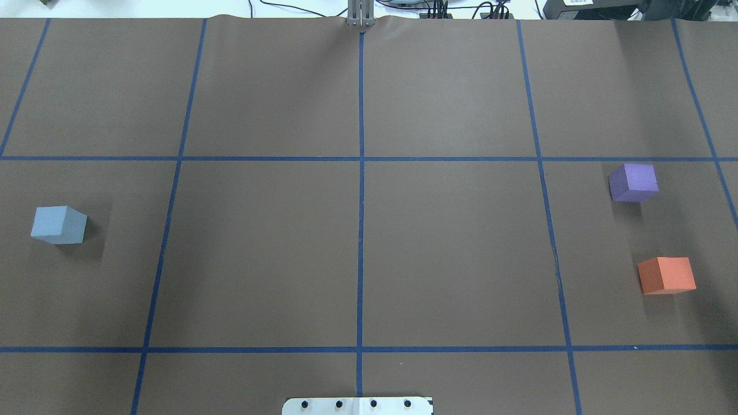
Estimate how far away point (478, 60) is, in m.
0.998
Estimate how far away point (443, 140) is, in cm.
92.0
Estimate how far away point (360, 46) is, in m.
1.016
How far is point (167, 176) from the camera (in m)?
0.884
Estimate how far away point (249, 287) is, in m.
0.795
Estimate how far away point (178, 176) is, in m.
0.885
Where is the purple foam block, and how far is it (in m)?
(631, 182), 0.821 m
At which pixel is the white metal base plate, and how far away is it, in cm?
(361, 406), 70.5 cm
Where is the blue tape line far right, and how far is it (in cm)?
(721, 177), 89.6 cm
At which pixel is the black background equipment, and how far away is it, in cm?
(650, 10), 114.7 cm
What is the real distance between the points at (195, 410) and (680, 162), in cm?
113.4
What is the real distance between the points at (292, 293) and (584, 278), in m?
0.592
